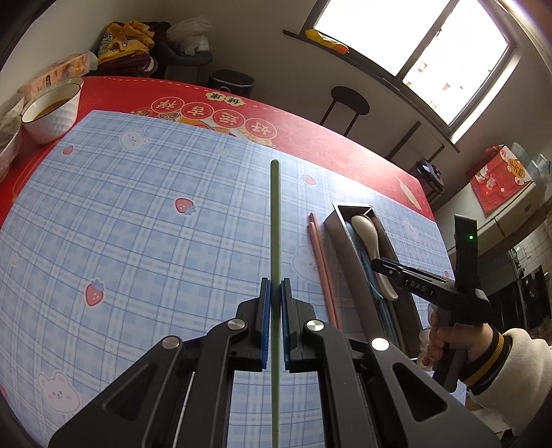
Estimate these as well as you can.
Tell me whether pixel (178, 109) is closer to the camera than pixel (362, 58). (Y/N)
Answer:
Y
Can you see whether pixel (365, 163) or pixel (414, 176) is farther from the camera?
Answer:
Pixel (414, 176)
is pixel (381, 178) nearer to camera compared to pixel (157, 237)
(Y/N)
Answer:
N
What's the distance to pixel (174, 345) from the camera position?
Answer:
6.3 cm
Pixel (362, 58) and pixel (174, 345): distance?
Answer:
148.8 cm
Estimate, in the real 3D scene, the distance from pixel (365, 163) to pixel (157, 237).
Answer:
52.1 cm
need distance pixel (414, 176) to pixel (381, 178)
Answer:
89.9 cm
